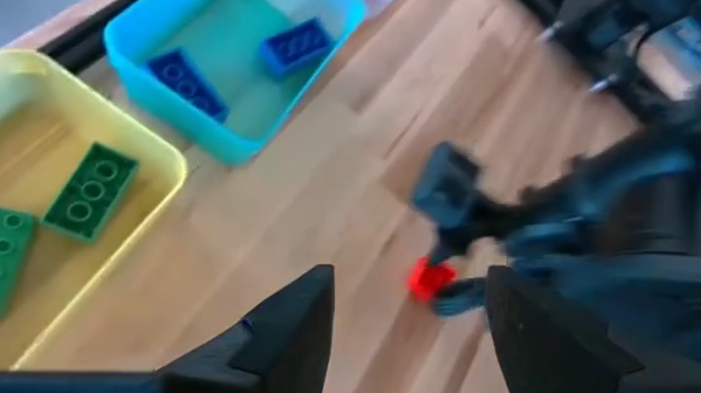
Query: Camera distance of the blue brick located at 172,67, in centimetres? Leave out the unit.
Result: 33.8
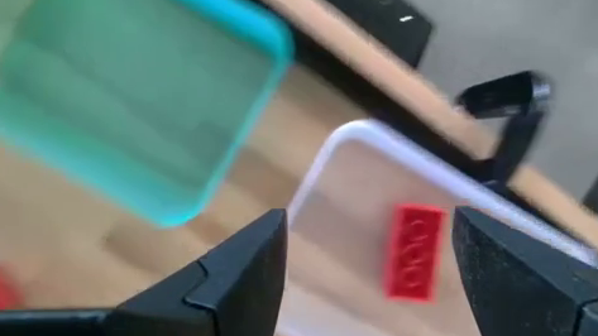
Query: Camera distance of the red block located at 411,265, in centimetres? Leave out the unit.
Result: 29.5
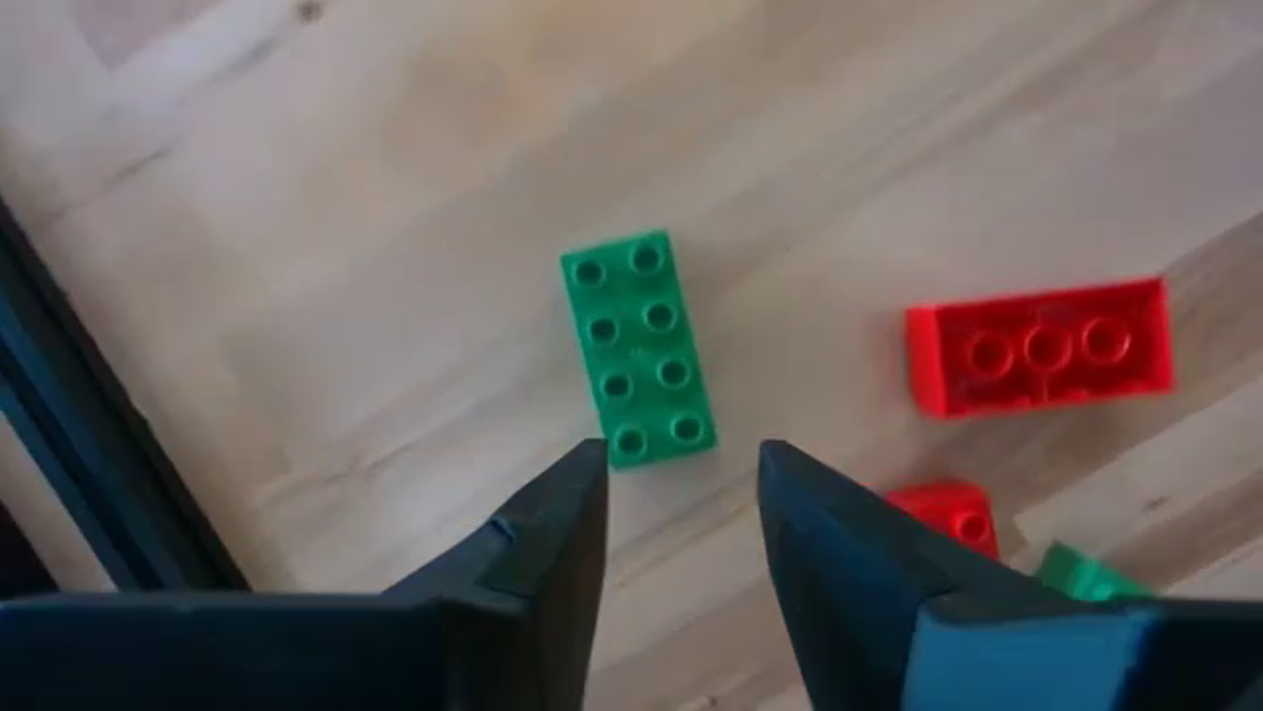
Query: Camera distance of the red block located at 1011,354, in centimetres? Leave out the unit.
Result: 17.4
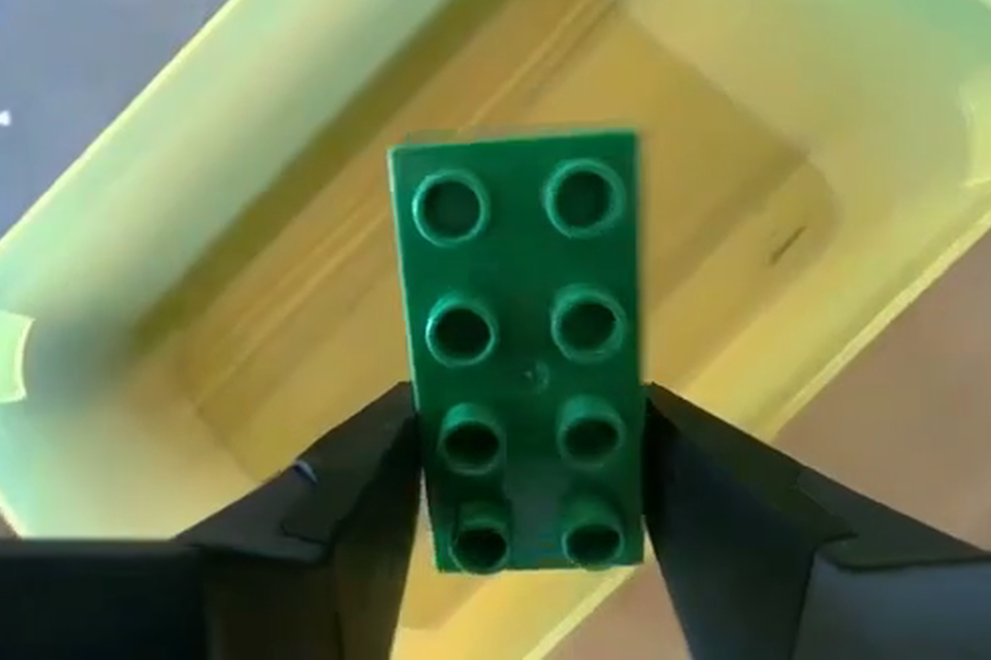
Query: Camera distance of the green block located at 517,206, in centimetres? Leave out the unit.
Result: 8.4
